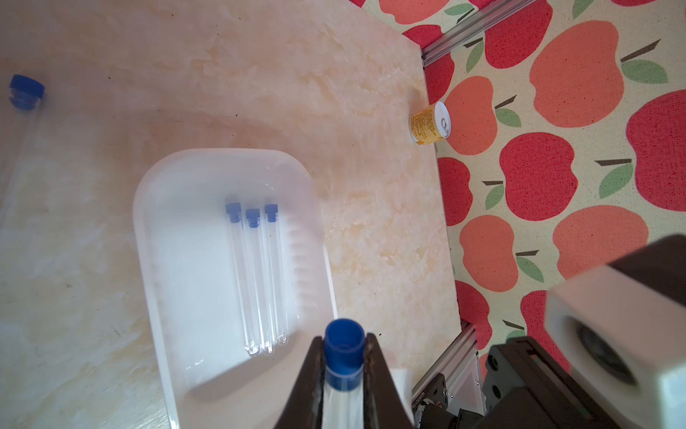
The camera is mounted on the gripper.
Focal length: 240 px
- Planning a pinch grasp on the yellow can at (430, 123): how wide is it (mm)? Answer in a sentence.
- Edge to edge, the yellow can at (430, 123) spans 95 mm.
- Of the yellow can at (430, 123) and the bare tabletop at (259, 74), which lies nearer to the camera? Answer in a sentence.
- In this photo, of the yellow can at (430, 123) and the bare tabletop at (259, 74), the one closer to the camera is the bare tabletop.
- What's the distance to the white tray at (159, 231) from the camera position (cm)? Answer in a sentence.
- The white tray at (159, 231) lies at roughly 22.7 cm from the camera.
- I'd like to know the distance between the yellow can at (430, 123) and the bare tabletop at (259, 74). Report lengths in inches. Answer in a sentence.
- A string stretched from the yellow can at (430, 123) to the bare tabletop at (259, 74) would measure 14.3 in.
